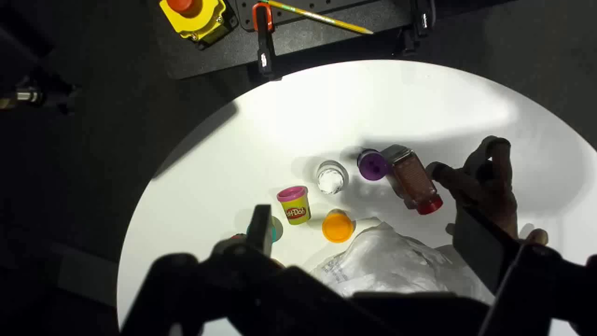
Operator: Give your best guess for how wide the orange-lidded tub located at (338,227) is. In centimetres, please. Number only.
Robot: 5.2
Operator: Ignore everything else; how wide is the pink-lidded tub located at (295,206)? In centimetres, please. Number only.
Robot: 4.6
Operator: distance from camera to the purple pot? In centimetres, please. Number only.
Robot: 53.8
